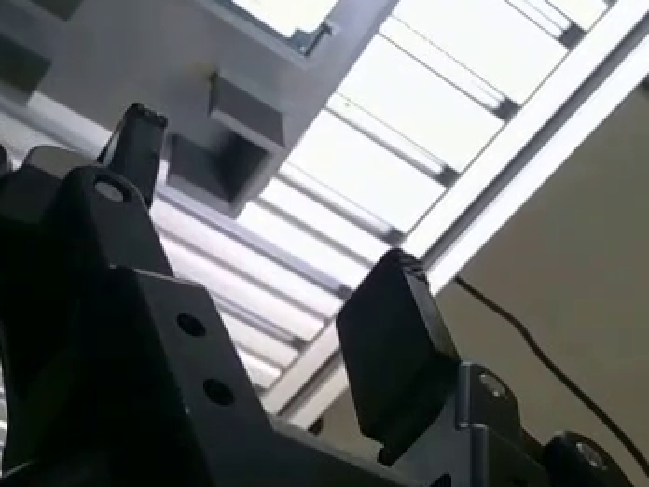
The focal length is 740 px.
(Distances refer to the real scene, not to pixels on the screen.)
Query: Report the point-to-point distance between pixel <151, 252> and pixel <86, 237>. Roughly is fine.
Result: about 1 cm
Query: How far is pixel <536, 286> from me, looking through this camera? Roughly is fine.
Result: about 137 cm
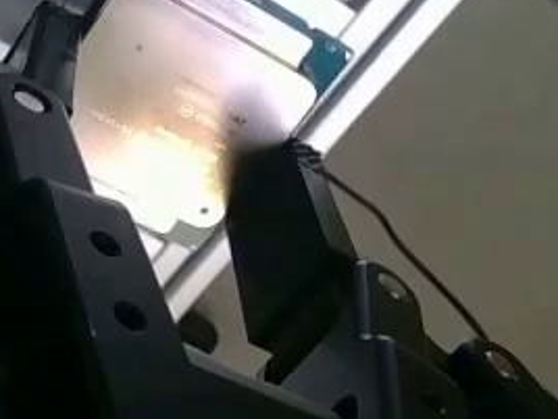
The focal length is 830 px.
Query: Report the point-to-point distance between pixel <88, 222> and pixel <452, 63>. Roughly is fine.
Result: about 130 cm
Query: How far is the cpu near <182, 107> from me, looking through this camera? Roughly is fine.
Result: about 14 cm
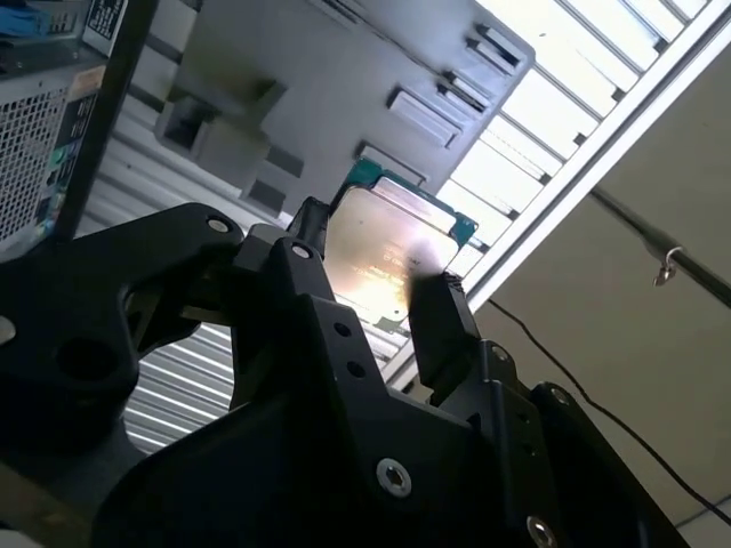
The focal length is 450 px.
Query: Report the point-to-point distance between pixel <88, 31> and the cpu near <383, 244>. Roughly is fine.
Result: about 29 cm
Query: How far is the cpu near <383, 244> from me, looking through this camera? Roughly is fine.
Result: about 14 cm
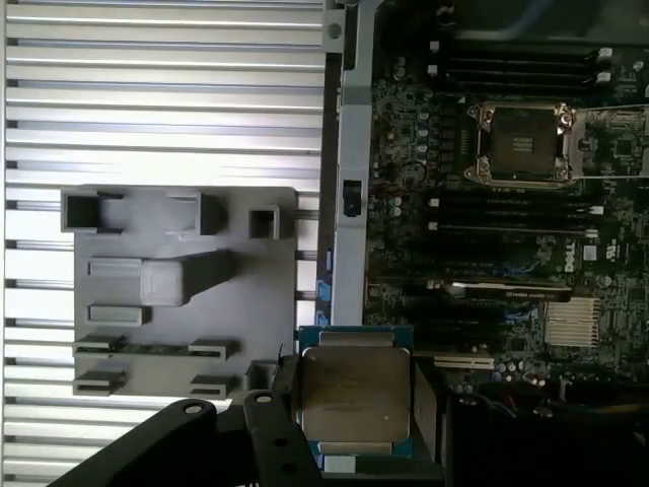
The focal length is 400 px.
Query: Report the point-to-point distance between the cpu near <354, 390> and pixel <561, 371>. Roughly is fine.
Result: about 30 cm
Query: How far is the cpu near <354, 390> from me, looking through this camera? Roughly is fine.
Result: about 16 cm
